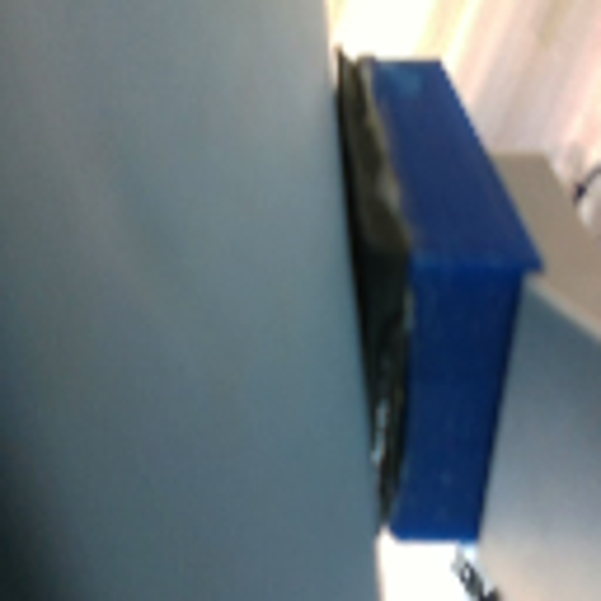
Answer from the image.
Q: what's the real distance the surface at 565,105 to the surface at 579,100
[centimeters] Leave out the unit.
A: 1.7
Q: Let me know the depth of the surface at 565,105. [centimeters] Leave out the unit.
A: 56.7
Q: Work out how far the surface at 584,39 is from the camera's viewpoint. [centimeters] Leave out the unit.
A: 55.7
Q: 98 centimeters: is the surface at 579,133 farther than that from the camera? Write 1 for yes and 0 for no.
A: 0
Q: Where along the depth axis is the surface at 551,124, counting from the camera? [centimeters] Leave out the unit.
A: 56.7
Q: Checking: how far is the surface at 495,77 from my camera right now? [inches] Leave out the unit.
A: 21.0
